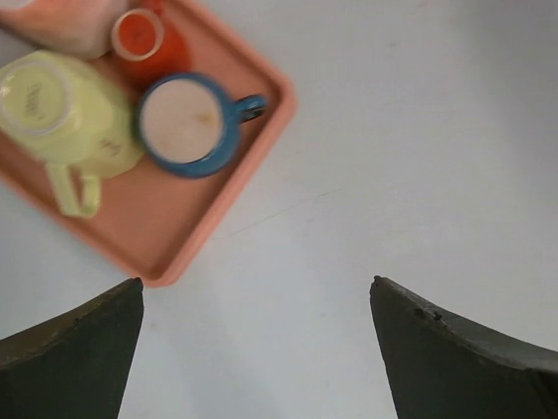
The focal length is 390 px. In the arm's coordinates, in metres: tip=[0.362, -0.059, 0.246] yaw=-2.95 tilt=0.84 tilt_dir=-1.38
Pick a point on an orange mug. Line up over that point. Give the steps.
Orange mug: at (149, 45)
Spot straight below the gripper: (256, 244)
Offset right in the picture ≈ -0.081 m
Offset up in the picture ≈ 0.161 m
Picture right, in the arm's axes = (cos(yaw), sin(yaw)) = (cos(-2.95), sin(-2.95)) = (-0.982, -0.190)
Picture up, in the arm's axes = (-sin(yaw), cos(yaw)) = (0.190, -0.982)
Move = offset right × picture right + offset up × picture up = -0.081 × (-0.982, -0.190) + 0.161 × (0.190, -0.982) = (0.110, -0.143) m
New position = tip + move = (0.362, -0.059) + (0.110, -0.143) = (0.472, -0.202) m
Length of the move = √(0.110² + (-0.143)²) = 0.180 m
Lined up to begin with (within 0.02 m)? 0.180 ≥ 0.02, so no
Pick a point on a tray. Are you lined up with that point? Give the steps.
Tray: at (155, 218)
Spot straight below the gripper: (256, 244)
Offset right in the picture ≈ -0.096 m
Offset up in the picture ≈ 0.027 m
Picture right, in the arm's axes = (cos(yaw), sin(yaw)) = (cos(-2.95), sin(-2.95)) = (-0.982, -0.190)
Picture up, in the arm's axes = (-sin(yaw), cos(yaw)) = (0.190, -0.982)
Move = offset right × picture right + offset up × picture up = -0.096 × (-0.982, -0.190) + 0.027 × (0.190, -0.982) = (0.099, -0.008) m
New position = tip + move = (0.362, -0.059) + (0.099, -0.008) = (0.461, -0.067) m
Length of the move = √(0.099² + (-0.008)²) = 0.099 m
Lined up (within 0.02 m)? 0.099 ≥ 0.02, so no
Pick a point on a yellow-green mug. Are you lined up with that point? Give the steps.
Yellow-green mug: at (56, 106)
Spot straight below the gripper: (256, 244)
Offset right in the picture ≈ -0.129 m
Offset up in the picture ≈ 0.099 m
Picture right, in the arm's axes = (cos(yaw), sin(yaw)) = (cos(-2.95), sin(-2.95)) = (-0.982, -0.190)
Picture up, in the arm's axes = (-sin(yaw), cos(yaw)) = (0.190, -0.982)
Move = offset right × picture right + offset up × picture up = -0.129 × (-0.982, -0.190) + 0.099 × (0.190, -0.982) = (0.145, -0.073) m
New position = tip + move = (0.362, -0.059) + (0.145, -0.073) = (0.507, -0.132) m
Length of the move = √(0.145² + (-0.073)²) = 0.162 m
Lined up (within 0.02 m)? 0.162 ≥ 0.02, so no
